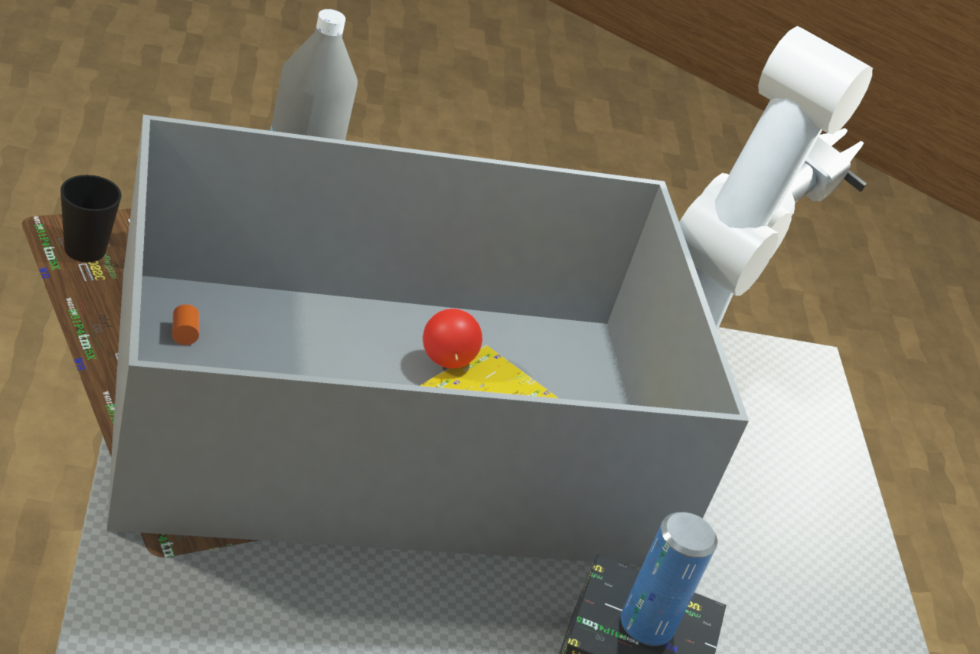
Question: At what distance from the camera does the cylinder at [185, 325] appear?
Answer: 1.78 meters

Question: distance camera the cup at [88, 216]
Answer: 1.81 meters

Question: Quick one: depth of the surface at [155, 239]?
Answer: 1.84 meters

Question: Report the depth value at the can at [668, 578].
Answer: 1.44 meters

